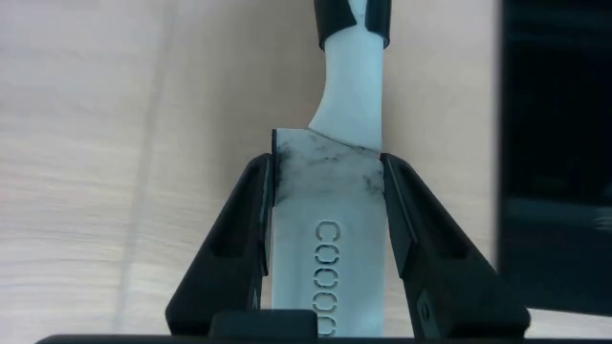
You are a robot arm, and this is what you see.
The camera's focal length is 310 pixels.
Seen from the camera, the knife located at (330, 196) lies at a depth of 12.5 centimeters.
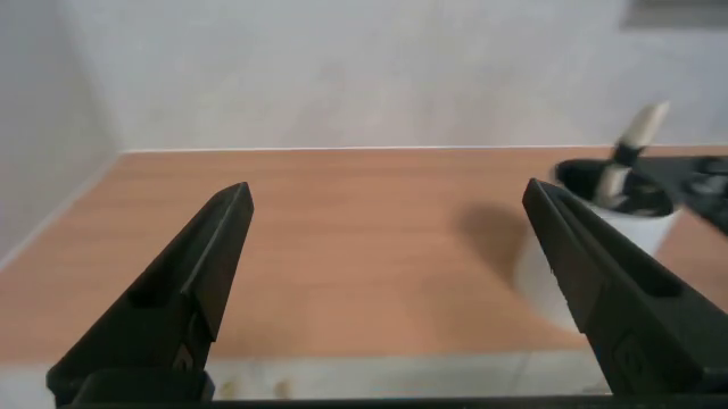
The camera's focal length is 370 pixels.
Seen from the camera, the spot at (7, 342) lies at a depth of 49.0 centimeters.
